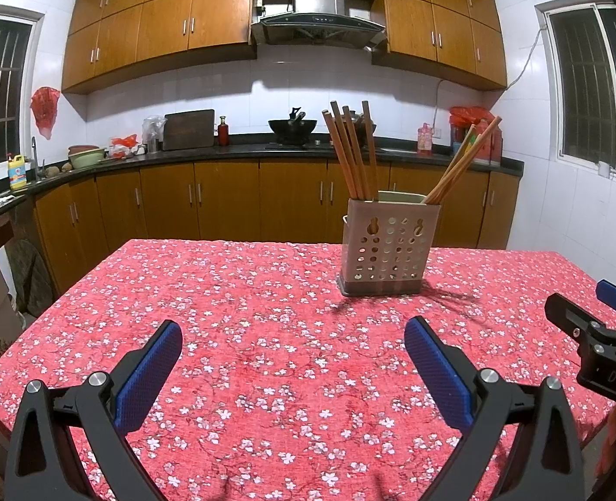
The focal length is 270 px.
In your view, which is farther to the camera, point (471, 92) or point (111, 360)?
point (471, 92)

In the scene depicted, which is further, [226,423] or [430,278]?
[430,278]

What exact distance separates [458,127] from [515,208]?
2.634 feet

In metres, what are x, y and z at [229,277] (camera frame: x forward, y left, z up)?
(0.421, 0.127, -0.044)

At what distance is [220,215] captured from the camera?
59.29 inches

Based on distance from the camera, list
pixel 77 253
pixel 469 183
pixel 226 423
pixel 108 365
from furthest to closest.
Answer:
pixel 469 183
pixel 77 253
pixel 108 365
pixel 226 423

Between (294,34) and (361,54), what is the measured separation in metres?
0.577

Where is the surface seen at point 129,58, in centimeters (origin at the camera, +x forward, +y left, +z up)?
(118.2, 122.1, 132.8)

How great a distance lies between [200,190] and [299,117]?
2.328ft

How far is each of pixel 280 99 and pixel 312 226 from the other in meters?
1.019

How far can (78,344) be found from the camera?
9.04 inches

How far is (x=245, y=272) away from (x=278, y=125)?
136.4cm

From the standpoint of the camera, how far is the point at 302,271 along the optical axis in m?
0.451

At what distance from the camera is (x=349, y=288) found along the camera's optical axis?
38.7 cm

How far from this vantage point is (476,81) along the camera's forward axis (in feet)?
5.063

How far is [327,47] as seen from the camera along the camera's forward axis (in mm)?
1613

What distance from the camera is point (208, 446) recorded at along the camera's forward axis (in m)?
0.164

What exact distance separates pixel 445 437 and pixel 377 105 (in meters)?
2.137

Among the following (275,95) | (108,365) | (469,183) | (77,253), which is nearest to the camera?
(108,365)

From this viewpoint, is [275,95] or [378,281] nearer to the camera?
[378,281]

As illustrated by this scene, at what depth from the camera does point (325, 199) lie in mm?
1517

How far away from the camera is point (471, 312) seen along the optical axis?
0.343m

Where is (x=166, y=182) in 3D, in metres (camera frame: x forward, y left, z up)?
(1.388, 0.833, 0.399)
